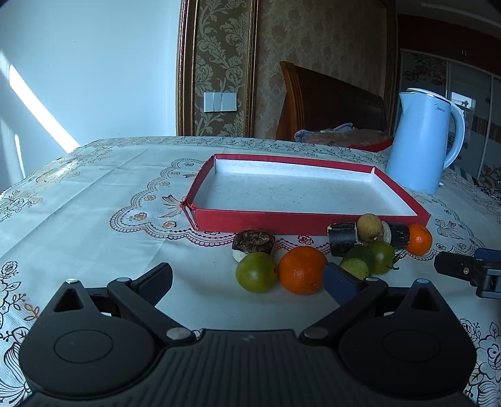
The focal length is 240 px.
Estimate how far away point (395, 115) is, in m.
2.806
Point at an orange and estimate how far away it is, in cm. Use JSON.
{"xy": [301, 266], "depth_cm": 18.0}
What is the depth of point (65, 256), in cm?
19.4
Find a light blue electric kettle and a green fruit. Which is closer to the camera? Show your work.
Light blue electric kettle: pixel (418, 160), depth: about 41.5 cm
Green fruit: pixel (256, 273), depth: about 17.8 cm
Compare the depths: 17.8 < 41.5
Closer: green fruit
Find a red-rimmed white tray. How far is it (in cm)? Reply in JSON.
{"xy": [237, 193], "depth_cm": 35.2}
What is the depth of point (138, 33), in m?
0.654
